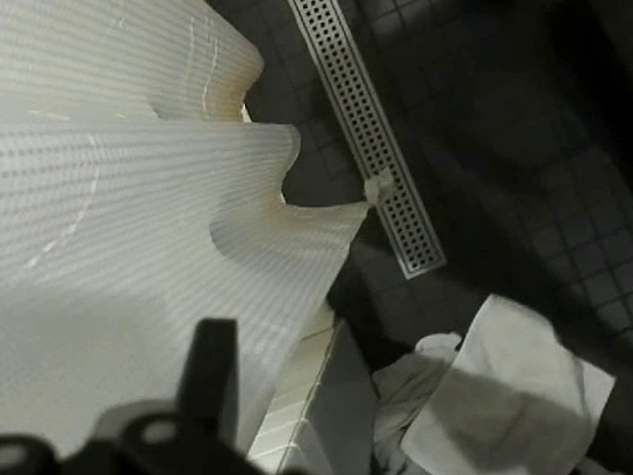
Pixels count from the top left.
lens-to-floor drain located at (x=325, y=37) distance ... 4.8 feet
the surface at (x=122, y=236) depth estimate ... 2.0 feet
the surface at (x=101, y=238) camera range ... 1.9 feet
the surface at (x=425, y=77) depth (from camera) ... 4.7 feet
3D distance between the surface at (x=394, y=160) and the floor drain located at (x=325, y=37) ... 0.8 feet
